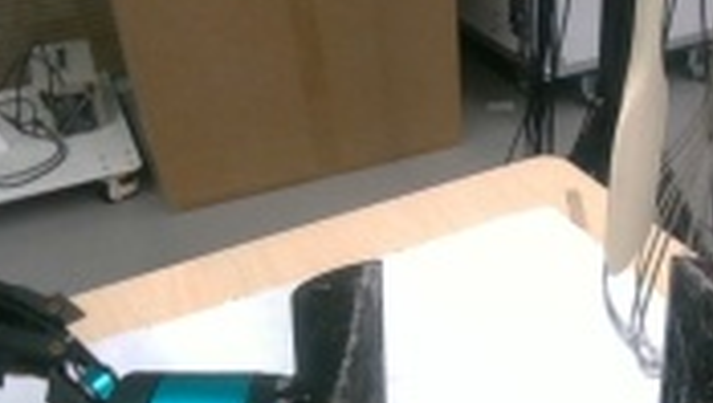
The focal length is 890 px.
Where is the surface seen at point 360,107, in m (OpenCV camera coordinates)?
(0.014, -0.214, 2.095)

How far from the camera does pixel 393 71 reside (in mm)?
2080

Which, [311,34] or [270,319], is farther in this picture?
[311,34]

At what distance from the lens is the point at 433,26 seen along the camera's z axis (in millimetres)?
2066

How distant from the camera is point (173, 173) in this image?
2027mm

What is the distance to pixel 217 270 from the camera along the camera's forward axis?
2.311ft

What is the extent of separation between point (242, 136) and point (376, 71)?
0.338 meters

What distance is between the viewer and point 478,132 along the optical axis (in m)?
2.267

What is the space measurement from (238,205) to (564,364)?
1.562 m

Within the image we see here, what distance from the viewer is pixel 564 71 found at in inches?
88.58

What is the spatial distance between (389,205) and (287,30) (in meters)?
1.264

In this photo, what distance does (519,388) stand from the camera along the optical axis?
0.525 m

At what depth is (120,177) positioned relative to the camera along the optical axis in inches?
82.59

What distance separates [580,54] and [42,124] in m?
1.359

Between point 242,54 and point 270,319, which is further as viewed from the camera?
point 242,54

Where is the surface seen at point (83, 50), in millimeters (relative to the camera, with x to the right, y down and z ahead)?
(-702, -385, 2429)

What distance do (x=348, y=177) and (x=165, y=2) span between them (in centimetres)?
56.6

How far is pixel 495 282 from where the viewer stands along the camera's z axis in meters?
0.623

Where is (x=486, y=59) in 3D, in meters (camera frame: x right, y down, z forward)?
(0.378, -0.405, 2.570)

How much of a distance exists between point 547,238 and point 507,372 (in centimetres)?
15.7
